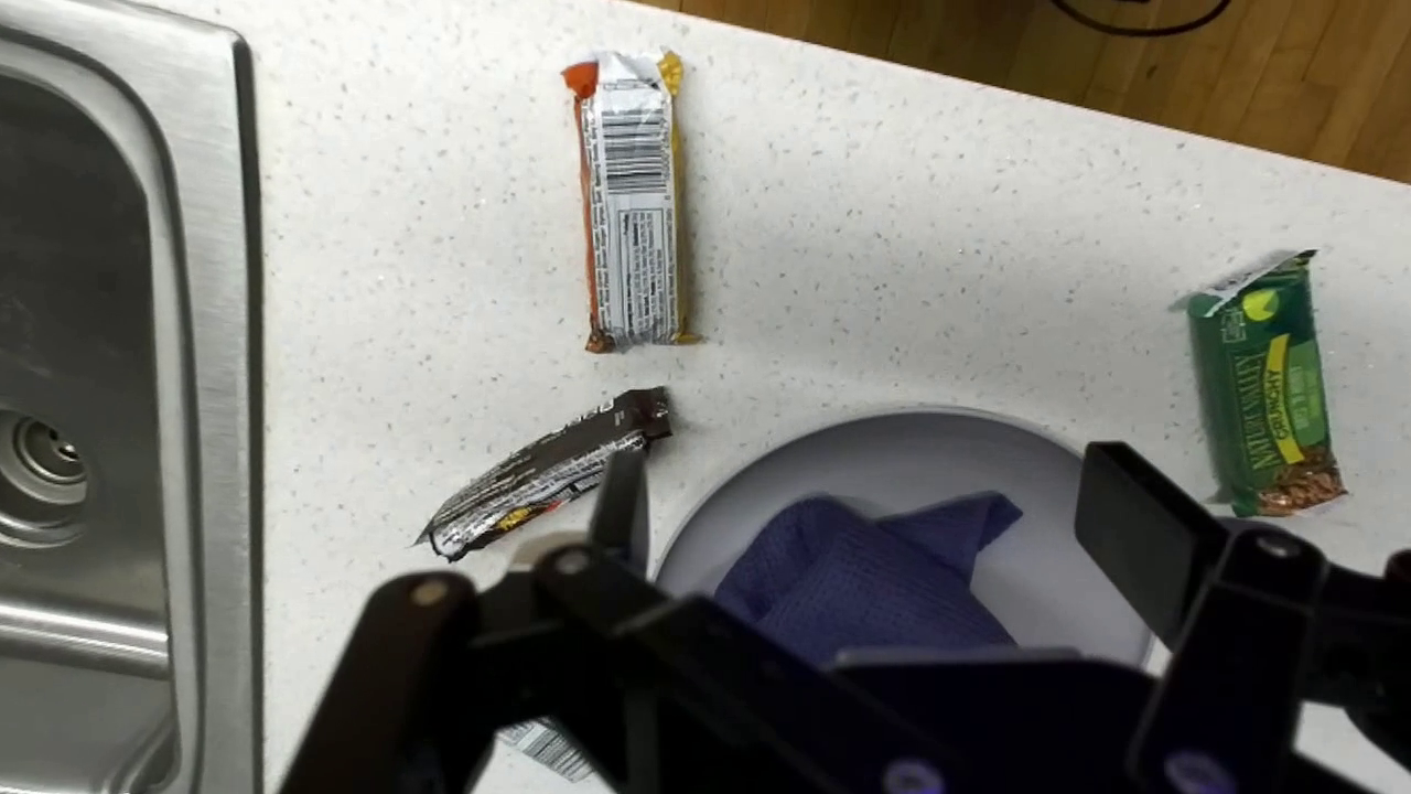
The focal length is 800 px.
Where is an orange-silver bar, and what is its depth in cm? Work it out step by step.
Position in the image: (635, 211)
Endpoints: (620, 53), (645, 343)
Span in the image = sqrt((645 - 620)^2 + (343 - 53)^2) = 291 px
Physical span ≈ 11.6 cm
Depth = focal length * physical span / span in the image = 800 * 11.6 / 291 = 31.9 cm
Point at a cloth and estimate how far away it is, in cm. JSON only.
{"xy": [848, 586], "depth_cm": 35.4}
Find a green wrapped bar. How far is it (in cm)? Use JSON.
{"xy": [1262, 386], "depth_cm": 35.6}
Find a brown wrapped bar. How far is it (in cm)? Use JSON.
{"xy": [539, 473], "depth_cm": 36.7}
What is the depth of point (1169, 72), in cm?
116.7
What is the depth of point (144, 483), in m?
0.54
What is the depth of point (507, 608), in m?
0.11
